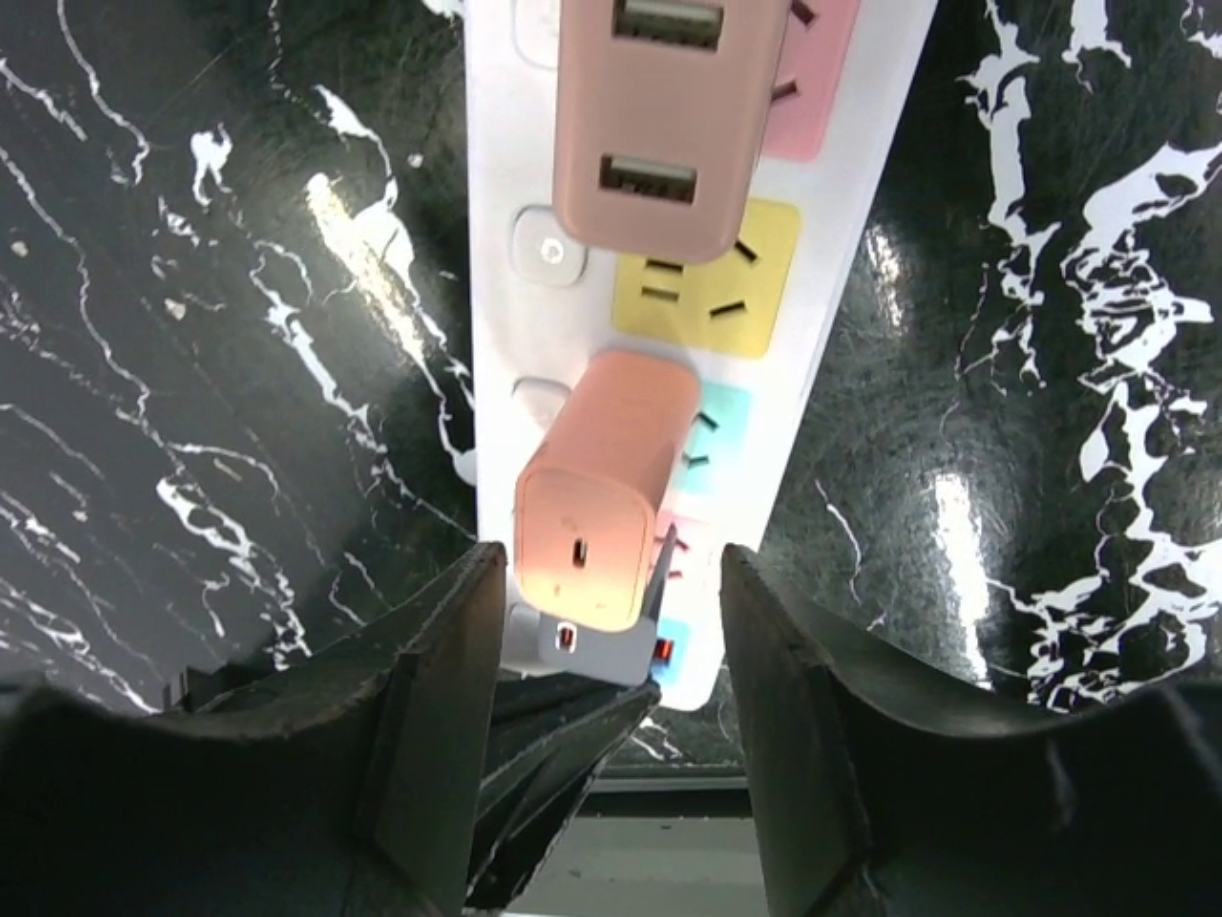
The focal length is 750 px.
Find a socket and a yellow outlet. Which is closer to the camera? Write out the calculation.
Socket: at (669, 81), depth: about 8.7 cm
Yellow outlet: at (718, 306), depth: about 15.4 cm
Compare the depths: 8.7 < 15.4
Closer to the camera: socket
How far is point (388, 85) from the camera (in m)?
0.169
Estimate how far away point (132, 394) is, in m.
0.252
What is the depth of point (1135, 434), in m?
0.186
